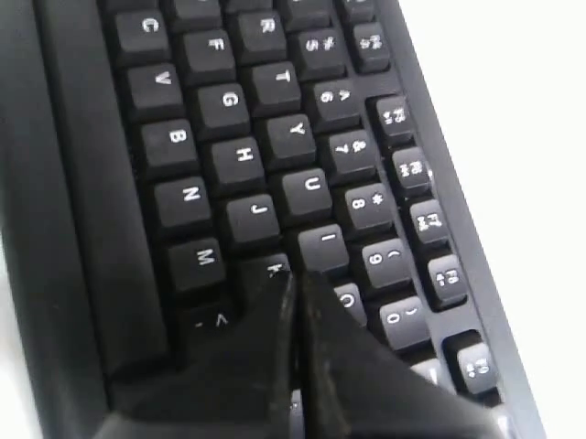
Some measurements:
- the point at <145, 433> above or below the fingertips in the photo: below
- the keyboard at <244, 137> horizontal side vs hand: left
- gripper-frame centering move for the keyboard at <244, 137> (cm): left: 1.6, then up: 4.2
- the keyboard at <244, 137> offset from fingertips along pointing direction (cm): 4.1
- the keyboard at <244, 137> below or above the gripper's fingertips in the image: above
